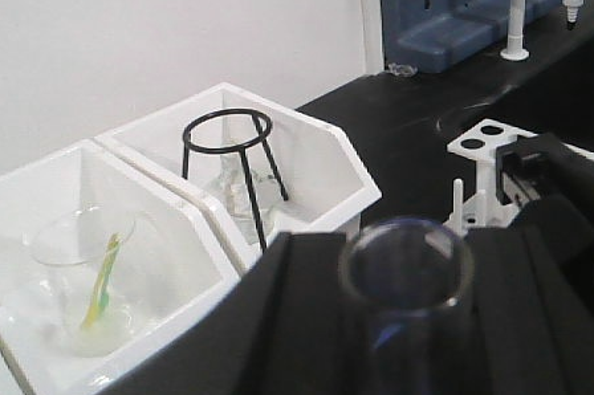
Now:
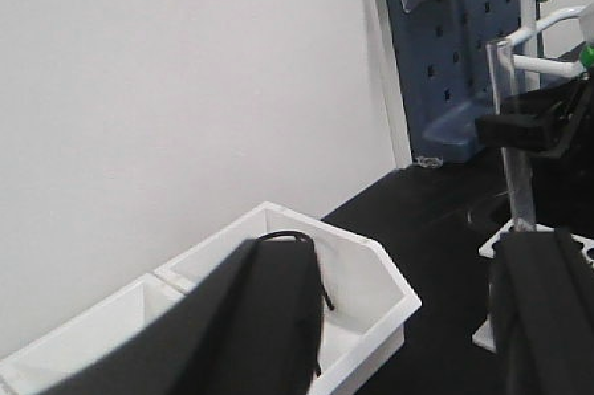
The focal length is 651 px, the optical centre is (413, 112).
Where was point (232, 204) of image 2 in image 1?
[187, 84]
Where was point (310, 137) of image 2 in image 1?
[278, 25]
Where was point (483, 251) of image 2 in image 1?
[451, 147]
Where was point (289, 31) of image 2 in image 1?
out of view
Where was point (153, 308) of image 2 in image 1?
[91, 174]
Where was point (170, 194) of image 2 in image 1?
[119, 61]
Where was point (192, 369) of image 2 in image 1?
on the gripper
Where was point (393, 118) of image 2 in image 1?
[368, 19]
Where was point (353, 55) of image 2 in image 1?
out of view
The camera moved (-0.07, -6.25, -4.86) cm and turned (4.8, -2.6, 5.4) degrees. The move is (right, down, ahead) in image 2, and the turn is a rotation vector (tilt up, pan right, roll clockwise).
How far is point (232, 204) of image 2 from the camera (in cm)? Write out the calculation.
Match in image 1: (187, 84)
Lens distortion: small
Corrected for the turn = (187, 84) rotated by (-4.8, 2.6, -5.4) degrees = (220, 158)
Shift in y = 158 - 204 = -46 px
Pixels from centre = 158 - 112 = 46 px
Depth = (focal length * move down - pixels from centre * move ahead) / shift = (651 * (-6.25) - 46 * (-4.86)) / (-46) = (-4068.75 - (-223.56)) / (-46) = -3845.19 / (-46) = 83.6 cm
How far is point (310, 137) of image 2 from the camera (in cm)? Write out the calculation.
Match in image 1: (278, 25)
Lens distortion: small
Corrected for the turn = (278, 25) rotated by (-4.8, 2.6, -5.4) degrees = (304, 92)
Shift in y = 92 - 137 = -45 px
Pixels from centre = 92 - 112 = -20 px
Depth = (focal length * move down - pixels from centre * move ahead) / shift = (651 * (-6.25) - (-20) * (-4.86)) / (-45) = (-4068.75 - 97.2) / (-45) = -4165.95 / (-45) = 92.6 cm
